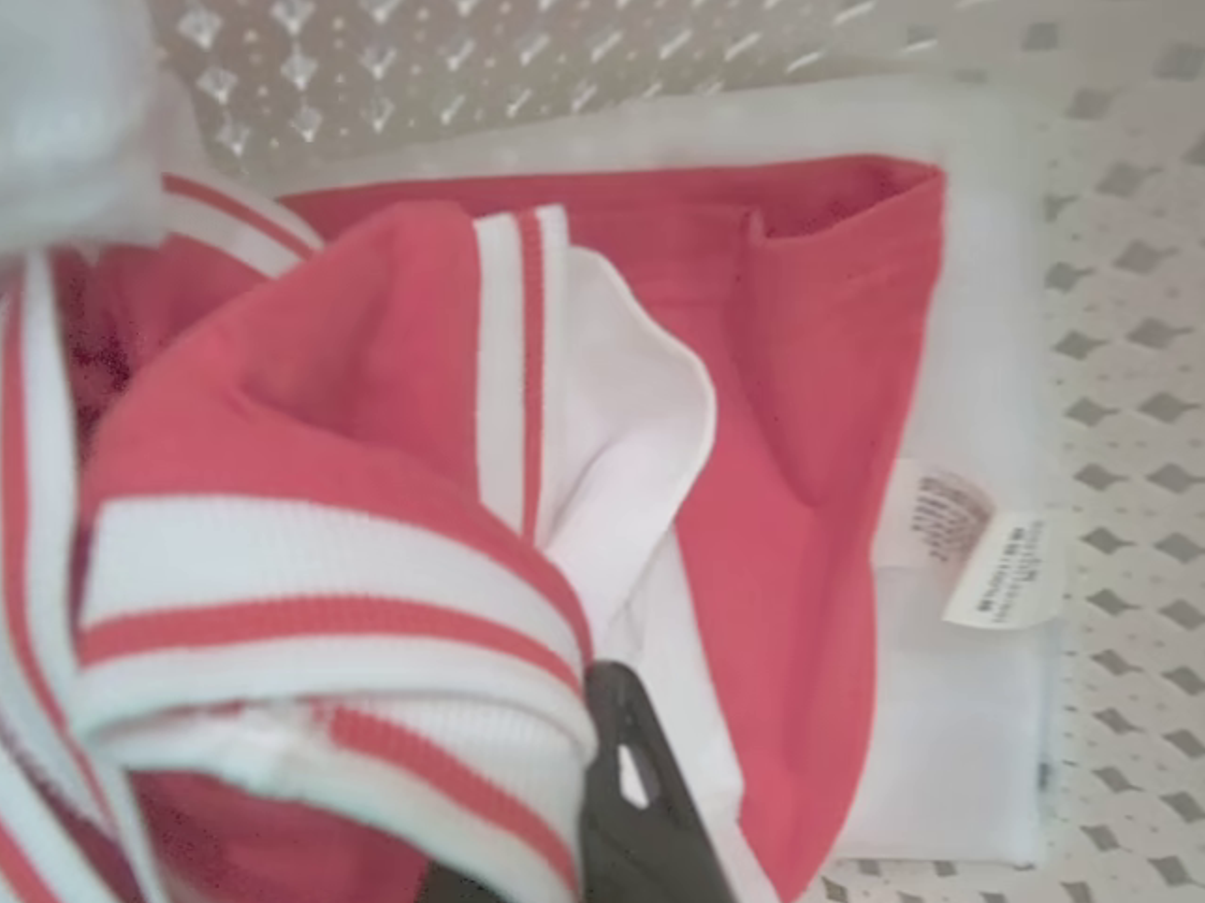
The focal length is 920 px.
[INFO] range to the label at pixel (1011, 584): 18.6 cm
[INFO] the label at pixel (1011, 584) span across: 2.0 cm
